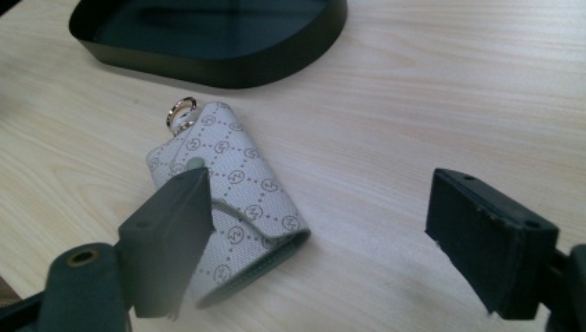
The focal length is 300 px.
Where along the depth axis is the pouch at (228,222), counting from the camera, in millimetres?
148
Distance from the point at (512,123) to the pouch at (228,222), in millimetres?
158
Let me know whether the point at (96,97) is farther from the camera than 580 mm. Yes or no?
No.
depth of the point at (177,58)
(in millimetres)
225
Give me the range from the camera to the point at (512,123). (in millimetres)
160
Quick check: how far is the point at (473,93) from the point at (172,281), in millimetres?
185
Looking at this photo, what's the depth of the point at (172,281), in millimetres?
71
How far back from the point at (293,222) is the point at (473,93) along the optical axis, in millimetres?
37
